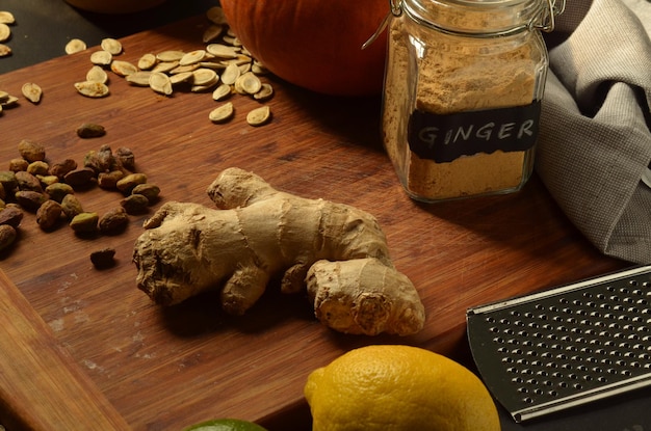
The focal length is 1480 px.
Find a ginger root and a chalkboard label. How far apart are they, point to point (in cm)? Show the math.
Ginger root: at (272, 251), depth ≈ 66.4 cm
Chalkboard label: at (472, 132), depth ≈ 69.4 cm
Difference in the image plane ≈ 10.8 cm
Depth difference = 69.4 − 66.4 = 3.0 cm
Straight-line distance = √(difference in the image plane² + depth difference²) = √(10.8² + 3.0²) = 11.2 cm
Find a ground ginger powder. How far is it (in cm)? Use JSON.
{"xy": [456, 92], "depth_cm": 68.4}
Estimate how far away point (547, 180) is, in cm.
73.1
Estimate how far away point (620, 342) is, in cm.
66.6
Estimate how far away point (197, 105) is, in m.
0.784
